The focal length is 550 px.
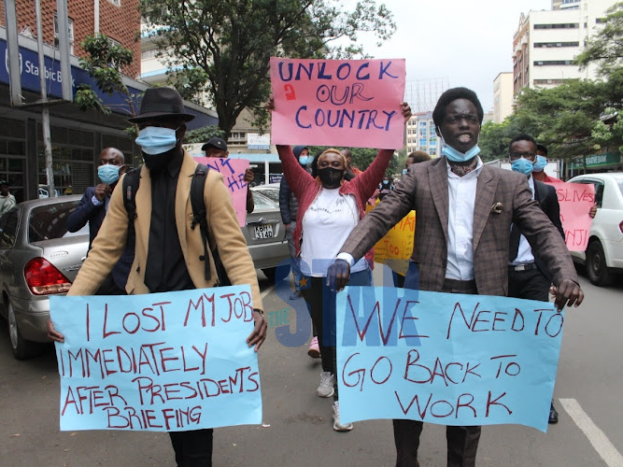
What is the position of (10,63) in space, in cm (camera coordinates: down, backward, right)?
(-245, -787, -434)

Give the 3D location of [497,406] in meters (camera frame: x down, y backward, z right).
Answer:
(0.75, -2.41, 0.81)

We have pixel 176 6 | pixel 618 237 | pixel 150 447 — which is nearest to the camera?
pixel 150 447

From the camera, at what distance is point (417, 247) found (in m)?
2.55

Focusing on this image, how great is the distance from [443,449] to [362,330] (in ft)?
4.65

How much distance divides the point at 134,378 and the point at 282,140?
1.93 m

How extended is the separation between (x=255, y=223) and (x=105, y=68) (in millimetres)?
4238

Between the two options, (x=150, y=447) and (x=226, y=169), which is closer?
(x=150, y=447)

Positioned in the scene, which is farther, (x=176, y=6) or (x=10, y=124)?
(x=176, y=6)

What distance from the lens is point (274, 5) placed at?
1684 cm

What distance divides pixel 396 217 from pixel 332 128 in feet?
4.85

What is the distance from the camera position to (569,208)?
630 cm

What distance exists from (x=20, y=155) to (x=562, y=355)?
13804mm

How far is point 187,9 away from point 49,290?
1550cm

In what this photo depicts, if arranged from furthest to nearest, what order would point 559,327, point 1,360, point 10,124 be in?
1. point 10,124
2. point 1,360
3. point 559,327

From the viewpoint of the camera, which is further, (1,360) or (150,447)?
(1,360)

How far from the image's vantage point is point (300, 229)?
3.86m

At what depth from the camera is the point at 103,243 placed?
2538 mm

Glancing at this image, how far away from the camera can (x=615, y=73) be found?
92.2ft

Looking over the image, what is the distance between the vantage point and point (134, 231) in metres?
2.50

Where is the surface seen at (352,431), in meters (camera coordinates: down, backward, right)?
(1.29, -3.60, 0.27)

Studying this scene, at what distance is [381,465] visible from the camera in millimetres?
3123

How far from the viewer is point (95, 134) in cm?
1741
